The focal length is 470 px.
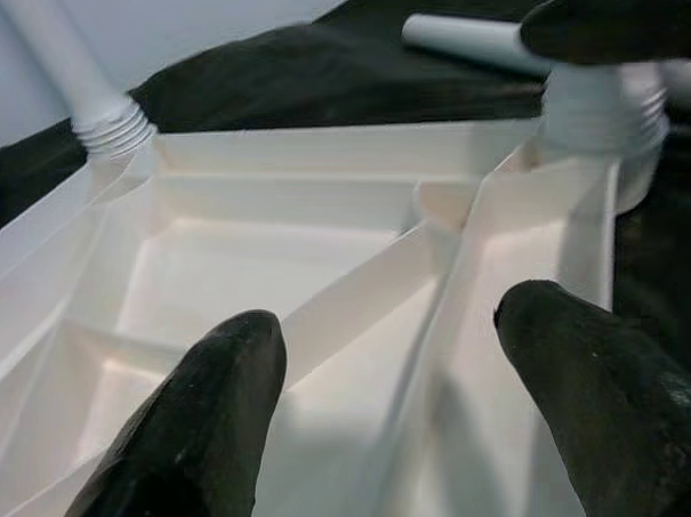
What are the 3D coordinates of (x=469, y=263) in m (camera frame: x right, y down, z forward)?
(0.054, 0.002, 0.200)

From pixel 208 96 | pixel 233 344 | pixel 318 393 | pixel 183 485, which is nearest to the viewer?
pixel 183 485

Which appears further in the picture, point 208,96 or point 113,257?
point 208,96

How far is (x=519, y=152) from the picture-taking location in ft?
0.683

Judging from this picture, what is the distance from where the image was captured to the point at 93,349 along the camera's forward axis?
0.716ft

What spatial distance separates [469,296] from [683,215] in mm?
106

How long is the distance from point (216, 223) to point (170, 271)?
0.039m

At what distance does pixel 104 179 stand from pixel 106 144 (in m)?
0.022

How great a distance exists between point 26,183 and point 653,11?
388 mm

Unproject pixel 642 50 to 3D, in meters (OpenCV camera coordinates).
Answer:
(0.096, -0.067, 0.149)

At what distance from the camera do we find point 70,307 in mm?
230

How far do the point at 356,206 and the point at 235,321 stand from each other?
0.153 meters

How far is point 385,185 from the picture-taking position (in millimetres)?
230

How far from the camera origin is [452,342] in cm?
18.3

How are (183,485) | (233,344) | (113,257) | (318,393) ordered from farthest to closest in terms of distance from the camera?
(113,257)
(318,393)
(233,344)
(183,485)

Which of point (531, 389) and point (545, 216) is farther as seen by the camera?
point (545, 216)

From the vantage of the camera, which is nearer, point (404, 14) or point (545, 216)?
point (545, 216)

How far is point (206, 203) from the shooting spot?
27.6 centimetres

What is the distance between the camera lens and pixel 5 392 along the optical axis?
21.1 centimetres

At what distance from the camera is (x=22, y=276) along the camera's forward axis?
24.2 centimetres

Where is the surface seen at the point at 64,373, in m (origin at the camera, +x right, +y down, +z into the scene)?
(-0.125, 0.051, 0.208)

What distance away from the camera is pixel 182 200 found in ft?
0.926

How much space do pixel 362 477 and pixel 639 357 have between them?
0.112m
